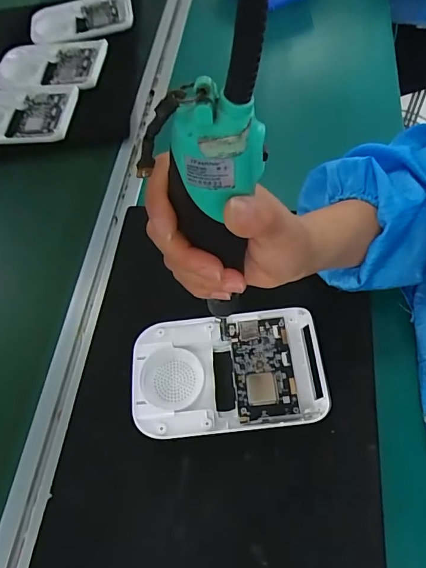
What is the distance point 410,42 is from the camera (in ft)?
2.493

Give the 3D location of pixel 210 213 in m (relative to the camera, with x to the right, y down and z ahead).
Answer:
(-0.001, -0.035, 0.202)

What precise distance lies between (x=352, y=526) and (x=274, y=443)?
0.246 ft

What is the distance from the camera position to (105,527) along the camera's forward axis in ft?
1.038

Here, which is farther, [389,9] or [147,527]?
[389,9]

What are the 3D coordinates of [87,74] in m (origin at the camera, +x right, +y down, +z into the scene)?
(-0.165, -0.277, 0.539)

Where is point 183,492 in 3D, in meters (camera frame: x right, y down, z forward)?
(-0.022, 0.158, 0.320)

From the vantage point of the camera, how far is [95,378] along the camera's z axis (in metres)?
0.381

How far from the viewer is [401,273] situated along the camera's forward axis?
1.119 feet

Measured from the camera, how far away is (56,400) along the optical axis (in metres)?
0.397

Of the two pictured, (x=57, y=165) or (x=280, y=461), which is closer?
(x=280, y=461)

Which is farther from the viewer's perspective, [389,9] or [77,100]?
[389,9]

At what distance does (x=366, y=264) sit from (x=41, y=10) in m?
0.605

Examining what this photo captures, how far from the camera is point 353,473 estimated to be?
31.0cm

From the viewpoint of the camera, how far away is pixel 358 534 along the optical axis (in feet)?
0.958

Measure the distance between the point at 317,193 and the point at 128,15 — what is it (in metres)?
0.427

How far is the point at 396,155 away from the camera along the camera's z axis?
321mm

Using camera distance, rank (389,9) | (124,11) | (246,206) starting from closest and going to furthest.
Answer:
(246,206), (124,11), (389,9)

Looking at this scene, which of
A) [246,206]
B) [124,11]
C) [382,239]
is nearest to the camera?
[246,206]

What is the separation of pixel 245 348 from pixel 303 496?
4.66 inches

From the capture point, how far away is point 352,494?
304 millimetres

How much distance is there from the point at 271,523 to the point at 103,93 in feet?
1.721

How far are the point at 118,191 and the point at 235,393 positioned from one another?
27.8 cm
